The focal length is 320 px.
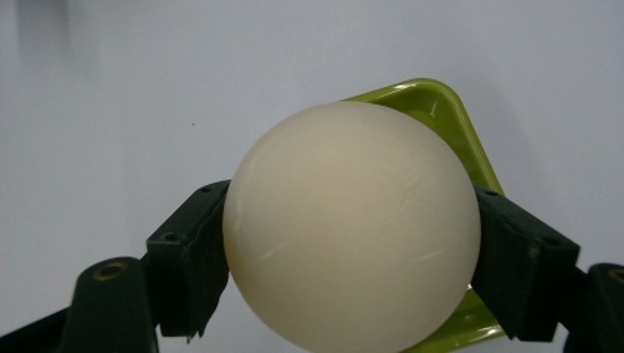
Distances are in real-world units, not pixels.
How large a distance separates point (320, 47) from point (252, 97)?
0.192 ft

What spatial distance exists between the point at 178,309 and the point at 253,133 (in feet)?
0.499

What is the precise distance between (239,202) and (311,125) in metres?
0.026

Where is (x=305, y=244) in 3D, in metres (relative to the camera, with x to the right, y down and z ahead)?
(-0.001, 0.016, 0.075)

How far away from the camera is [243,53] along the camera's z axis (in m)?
0.225

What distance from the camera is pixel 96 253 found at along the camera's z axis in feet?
0.646

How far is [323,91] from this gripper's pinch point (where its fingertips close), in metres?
0.118

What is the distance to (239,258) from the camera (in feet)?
0.259

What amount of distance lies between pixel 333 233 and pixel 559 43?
0.741 ft

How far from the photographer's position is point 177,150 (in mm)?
210

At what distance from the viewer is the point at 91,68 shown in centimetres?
23.5

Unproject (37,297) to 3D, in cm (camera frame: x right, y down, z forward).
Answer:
(-16.6, 7.3, 19.3)

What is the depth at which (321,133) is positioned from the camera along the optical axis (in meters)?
0.078

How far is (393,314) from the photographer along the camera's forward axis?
0.246ft

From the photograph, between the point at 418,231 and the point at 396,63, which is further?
the point at 396,63

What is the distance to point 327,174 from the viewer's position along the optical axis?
2.97 inches

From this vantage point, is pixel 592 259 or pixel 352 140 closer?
pixel 352 140

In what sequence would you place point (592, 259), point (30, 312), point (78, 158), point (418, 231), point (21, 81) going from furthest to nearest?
point (21, 81), point (78, 158), point (30, 312), point (592, 259), point (418, 231)

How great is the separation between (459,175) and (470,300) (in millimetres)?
105

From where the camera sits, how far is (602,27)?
0.205m

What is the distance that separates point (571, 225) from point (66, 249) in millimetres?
300

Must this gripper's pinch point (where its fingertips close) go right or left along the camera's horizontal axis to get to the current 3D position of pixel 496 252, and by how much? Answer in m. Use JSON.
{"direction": "right", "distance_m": 0.037}

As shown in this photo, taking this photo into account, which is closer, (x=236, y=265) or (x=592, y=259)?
(x=236, y=265)

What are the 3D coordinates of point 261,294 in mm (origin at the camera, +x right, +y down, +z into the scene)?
(-12, 29, 78)

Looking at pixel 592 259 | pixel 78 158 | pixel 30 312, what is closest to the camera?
pixel 592 259

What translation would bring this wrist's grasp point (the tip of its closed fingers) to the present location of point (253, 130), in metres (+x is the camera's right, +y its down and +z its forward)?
(-0.046, -0.039, 0.097)

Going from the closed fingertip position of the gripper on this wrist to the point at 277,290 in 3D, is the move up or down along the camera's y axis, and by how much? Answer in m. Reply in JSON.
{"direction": "down", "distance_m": 0.019}
